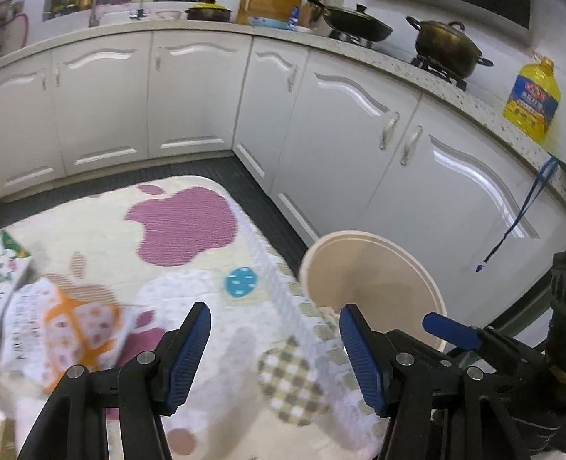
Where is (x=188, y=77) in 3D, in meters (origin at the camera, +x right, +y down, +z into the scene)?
(-0.425, -0.712, 0.970)

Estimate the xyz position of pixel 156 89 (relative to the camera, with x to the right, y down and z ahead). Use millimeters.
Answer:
(-560, -648, 931)

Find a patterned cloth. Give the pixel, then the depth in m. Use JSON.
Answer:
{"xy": [236, 383], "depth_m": 0.165}

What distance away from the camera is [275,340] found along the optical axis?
7.85 inches

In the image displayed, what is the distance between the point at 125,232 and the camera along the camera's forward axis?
0.241m

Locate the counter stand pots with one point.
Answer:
(444, 46)

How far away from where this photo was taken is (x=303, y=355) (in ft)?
0.637

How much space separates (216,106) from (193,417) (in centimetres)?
129.8

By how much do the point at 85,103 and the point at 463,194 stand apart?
1.364 m

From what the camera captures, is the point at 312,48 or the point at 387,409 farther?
the point at 312,48

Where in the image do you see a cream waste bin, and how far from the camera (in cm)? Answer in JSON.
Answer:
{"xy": [382, 275], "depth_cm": 47.6}

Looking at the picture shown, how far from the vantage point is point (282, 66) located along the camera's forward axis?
2.795 feet

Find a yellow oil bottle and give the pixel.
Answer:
(532, 96)

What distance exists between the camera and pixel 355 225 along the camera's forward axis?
73.3cm

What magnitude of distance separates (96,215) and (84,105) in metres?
0.988

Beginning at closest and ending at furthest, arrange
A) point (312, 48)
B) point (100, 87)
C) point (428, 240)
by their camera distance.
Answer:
1. point (428, 240)
2. point (312, 48)
3. point (100, 87)

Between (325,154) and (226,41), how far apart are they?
0.755 m

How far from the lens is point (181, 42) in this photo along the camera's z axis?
826mm

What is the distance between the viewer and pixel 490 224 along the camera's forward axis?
392mm

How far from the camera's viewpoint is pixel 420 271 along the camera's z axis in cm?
42.1

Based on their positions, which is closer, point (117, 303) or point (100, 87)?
point (117, 303)
